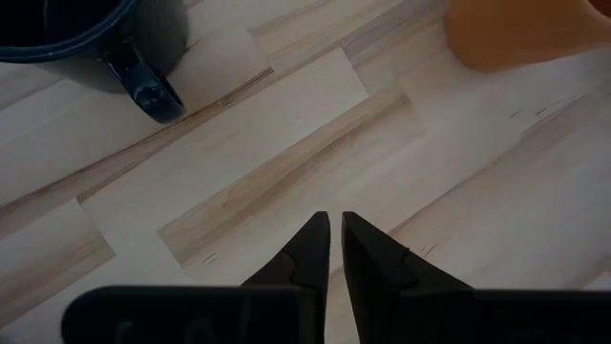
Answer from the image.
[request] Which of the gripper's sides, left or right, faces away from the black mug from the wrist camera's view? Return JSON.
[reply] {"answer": "right"}
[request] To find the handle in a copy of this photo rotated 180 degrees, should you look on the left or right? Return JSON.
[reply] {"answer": "right"}
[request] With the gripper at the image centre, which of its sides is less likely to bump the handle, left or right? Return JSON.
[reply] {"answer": "right"}
